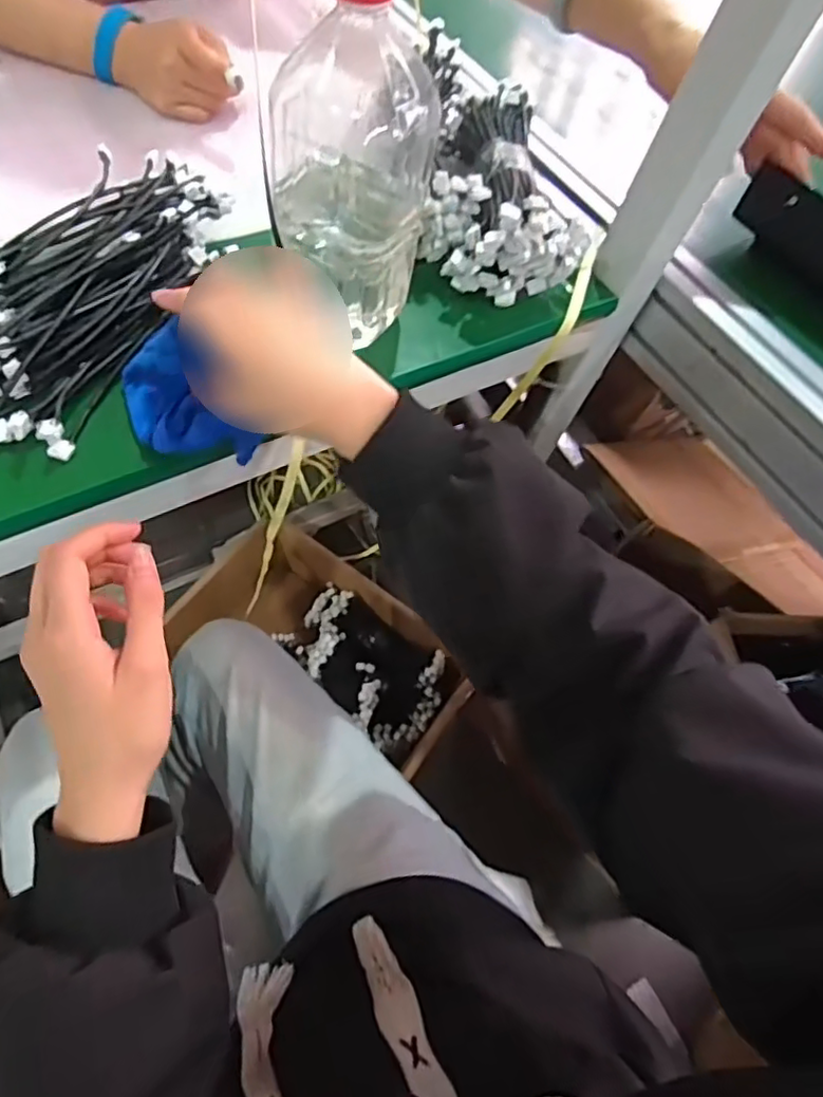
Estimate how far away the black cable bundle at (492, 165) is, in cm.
52.3
